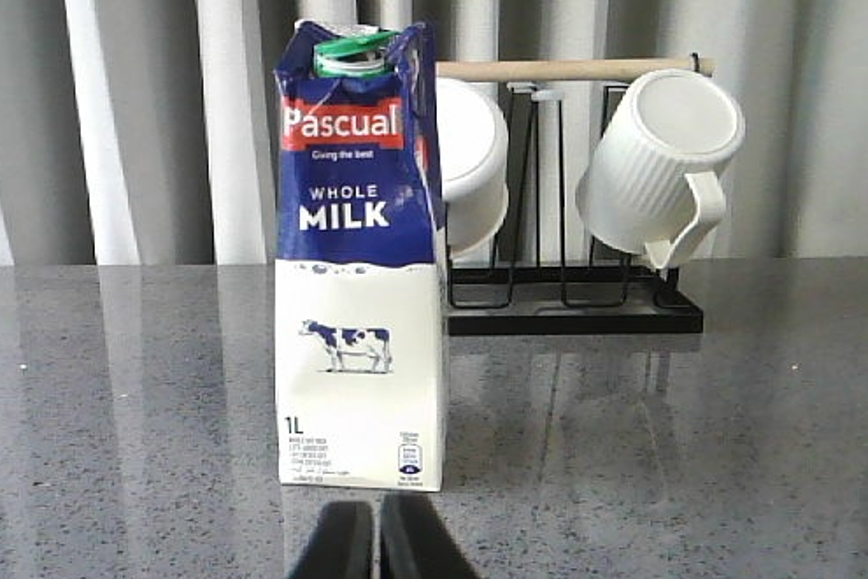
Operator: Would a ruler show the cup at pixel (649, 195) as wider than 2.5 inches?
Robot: yes
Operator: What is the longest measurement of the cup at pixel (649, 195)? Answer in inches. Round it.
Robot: 5
